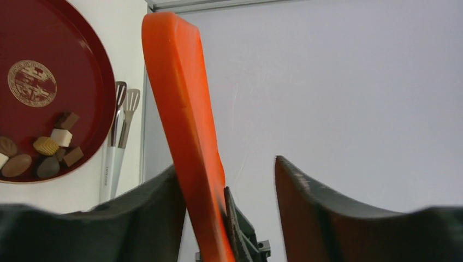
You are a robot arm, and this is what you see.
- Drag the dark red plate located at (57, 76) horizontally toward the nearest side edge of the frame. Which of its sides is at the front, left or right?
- Left.
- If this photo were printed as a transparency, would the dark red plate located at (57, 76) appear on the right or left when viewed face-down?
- Right.
